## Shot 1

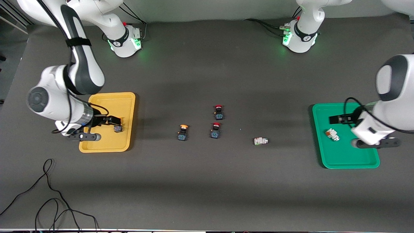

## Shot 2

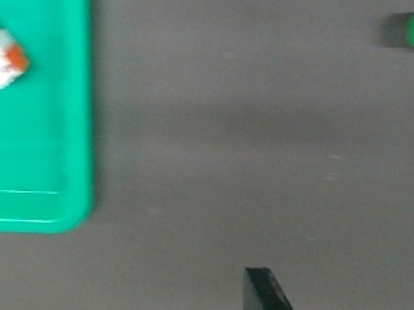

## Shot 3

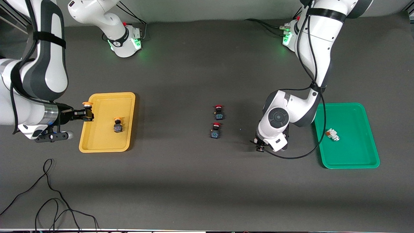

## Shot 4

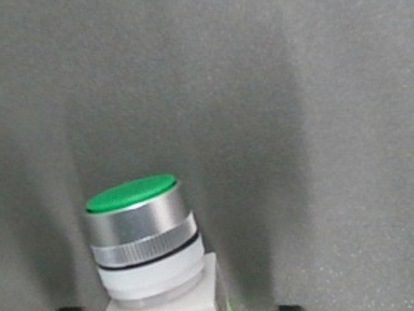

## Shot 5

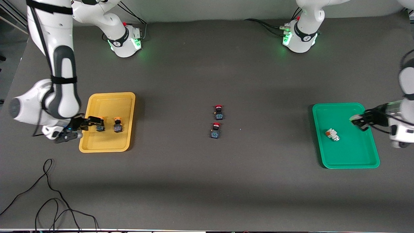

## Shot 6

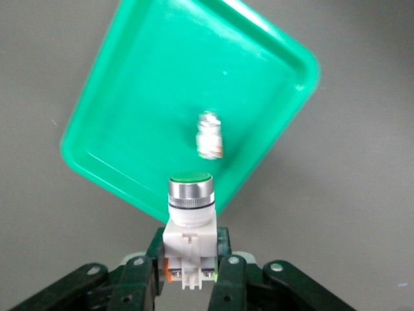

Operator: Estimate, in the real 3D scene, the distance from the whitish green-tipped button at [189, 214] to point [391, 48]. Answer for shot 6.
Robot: I get 359 millimetres.
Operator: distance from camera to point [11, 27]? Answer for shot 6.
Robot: That's 356 millimetres.
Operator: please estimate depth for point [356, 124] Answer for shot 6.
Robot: It's 365 millimetres away.
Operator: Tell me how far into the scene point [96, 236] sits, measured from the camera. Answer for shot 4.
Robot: I'd say 144 millimetres.
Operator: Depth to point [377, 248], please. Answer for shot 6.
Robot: I'd estimate 436 millimetres.
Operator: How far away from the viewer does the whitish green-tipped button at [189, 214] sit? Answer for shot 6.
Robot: It's 140 millimetres away.
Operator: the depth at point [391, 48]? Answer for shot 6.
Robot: 327 millimetres from the camera.
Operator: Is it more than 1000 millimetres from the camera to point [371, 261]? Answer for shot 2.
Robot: no
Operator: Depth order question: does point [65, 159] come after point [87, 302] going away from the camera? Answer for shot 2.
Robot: no
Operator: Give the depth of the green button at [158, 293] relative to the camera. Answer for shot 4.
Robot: 140 millimetres.
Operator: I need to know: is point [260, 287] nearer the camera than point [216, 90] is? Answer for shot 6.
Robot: yes
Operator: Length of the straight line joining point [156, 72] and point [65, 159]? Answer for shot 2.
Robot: Just about 113 millimetres.
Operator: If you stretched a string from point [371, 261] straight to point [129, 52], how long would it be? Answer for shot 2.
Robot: Just about 306 millimetres.
